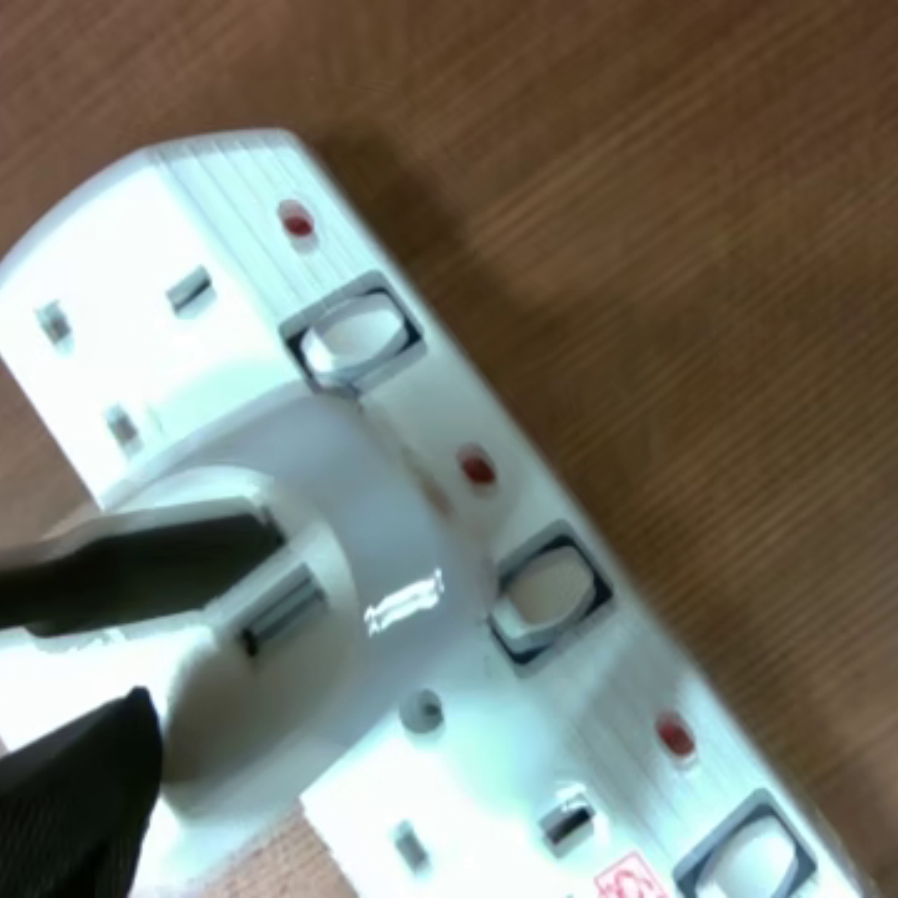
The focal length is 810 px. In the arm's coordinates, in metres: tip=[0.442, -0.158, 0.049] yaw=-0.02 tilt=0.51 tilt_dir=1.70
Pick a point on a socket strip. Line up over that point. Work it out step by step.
Socket strip: at (562, 774)
Where the gripper would land: (564, 683)
Gap right in the picture ~ 0.000 m
Gap up in the picture ~ -0.015 m
Picture right, in the arm's axes = (cos(yaw), sin(yaw)) = (cos(-0.02), sin(-0.02)) = (1.000, -0.020)
Picture up, in the arm's axes = (-sin(yaw), cos(yaw)) = (0.020, 1.000)
Move = gap right * picture right + gap up * picture up = 0.000 * (1.000, -0.020) + (-0.015) * (0.020, 1.000) = (0.000, -0.015) m
Target = tip + move = (0.442, -0.158) + (0.000, -0.015) = (0.442, -0.173) m
Distance to move = sqrt(0.000**2 + (-0.015)**2) = 0.015 m
Lined up before the move (within 0.02 m)? 0.015 < 0.02, so yes
